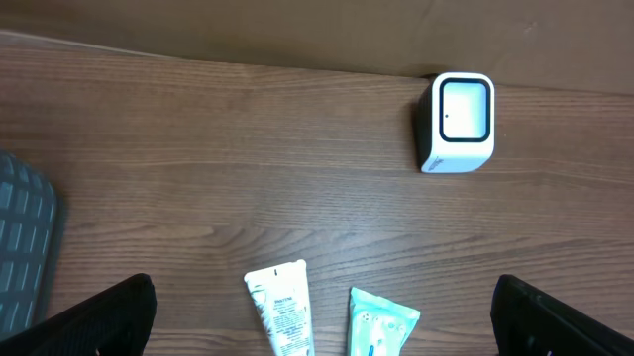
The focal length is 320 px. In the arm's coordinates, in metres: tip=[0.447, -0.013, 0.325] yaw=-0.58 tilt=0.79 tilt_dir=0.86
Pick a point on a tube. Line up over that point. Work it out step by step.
Tube: pixel (275, 283)
Where the gripper would land: (283, 288)
Gap right in the picture ≈ -0.010 m
Gap up in the picture ≈ 0.006 m
Picture right, in the arm's axes = (cos(yaw), sin(yaw)) = (cos(-0.58), sin(-0.58)) = (0.836, -0.548)
Picture up, in the arm's axes = (-sin(yaw), cos(yaw)) = (0.548, 0.836)
Move = gap right × picture right + gap up × picture up = -0.010 × (0.836, -0.548) + 0.006 × (0.548, 0.836) = (-0.005, 0.010) m
Goal = tip + move = (0.447, -0.013) + (-0.005, 0.010) = (0.442, -0.003) m
Distance to move = √((-0.005)² + 0.010²) = 0.011 m
Lined up to begin with (within 0.02 m)? 0.011 < 0.02, so yes
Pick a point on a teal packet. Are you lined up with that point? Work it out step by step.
Teal packet: pixel (383, 320)
Where the gripper would land: (283, 288)
Gap right in the picture ≈ 0.122 m
Gap up in the picture ≈ -0.036 m
Picture right, in the arm's axes = (cos(yaw), sin(yaw)) = (cos(-0.58), sin(-0.58)) = (0.836, -0.548)
Picture up, in the arm's axes = (-sin(yaw), cos(yaw)) = (0.548, 0.836)
Move = gap right × picture right + gap up × picture up = 0.122 × (0.836, -0.548) + (-0.036) × (0.548, 0.836) = (0.082, -0.097) m
Goal = tip + move = (0.447, -0.013) + (0.082, -0.097) = (0.529, -0.110) m
Distance to move = √(0.082² + (-0.097)²) = 0.127 m
Lined up (within 0.02 m)? 0.127 ≥ 0.02, so no
